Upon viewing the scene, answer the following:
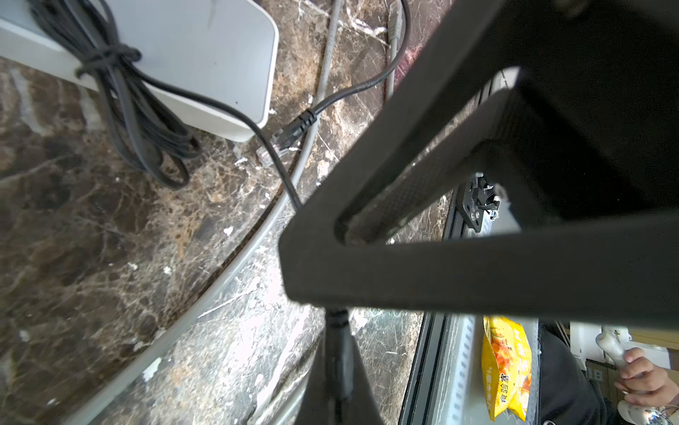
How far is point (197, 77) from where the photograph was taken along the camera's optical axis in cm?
11.2

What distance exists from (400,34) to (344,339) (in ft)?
0.97

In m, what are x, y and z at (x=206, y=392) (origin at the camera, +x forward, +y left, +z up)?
(0.124, 0.068, -0.088)

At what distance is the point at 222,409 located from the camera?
0.13 meters

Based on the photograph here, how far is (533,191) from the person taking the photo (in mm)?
62

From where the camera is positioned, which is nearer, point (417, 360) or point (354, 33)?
point (354, 33)

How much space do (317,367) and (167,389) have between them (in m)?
0.09

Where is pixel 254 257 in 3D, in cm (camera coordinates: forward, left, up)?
(14.6, 5.0, -2.6)

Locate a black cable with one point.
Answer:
(294, 196)

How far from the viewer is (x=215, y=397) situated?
0.416 feet

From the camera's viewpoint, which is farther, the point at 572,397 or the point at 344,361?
the point at 572,397

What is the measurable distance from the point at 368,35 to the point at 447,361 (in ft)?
1.13

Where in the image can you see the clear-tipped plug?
[264, 156]

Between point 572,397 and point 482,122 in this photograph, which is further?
point 572,397

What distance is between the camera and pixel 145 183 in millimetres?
114

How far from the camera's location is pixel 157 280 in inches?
4.51

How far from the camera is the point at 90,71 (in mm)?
85

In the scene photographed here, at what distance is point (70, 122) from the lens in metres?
0.10

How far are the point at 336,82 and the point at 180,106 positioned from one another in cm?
12.9

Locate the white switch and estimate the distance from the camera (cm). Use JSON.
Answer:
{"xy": [205, 55], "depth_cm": 11.5}
